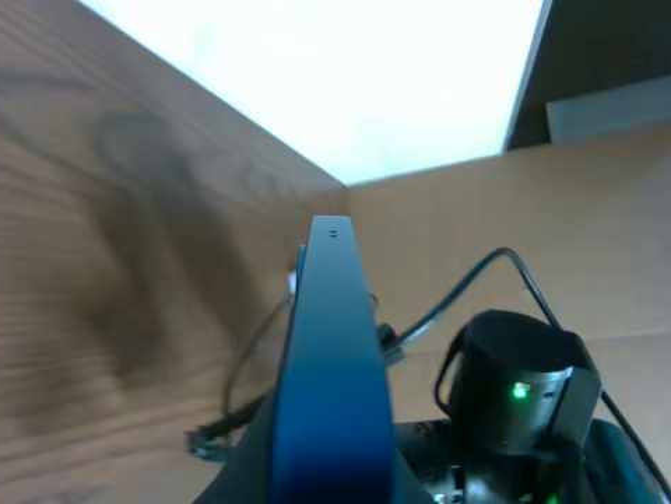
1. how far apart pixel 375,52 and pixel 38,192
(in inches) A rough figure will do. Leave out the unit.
14
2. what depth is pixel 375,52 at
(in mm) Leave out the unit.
484
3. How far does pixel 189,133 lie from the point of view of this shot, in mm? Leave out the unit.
457
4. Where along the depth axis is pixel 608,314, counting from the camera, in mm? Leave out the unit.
909
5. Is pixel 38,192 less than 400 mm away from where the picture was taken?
Yes
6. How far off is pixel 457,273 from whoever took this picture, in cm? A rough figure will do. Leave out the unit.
100
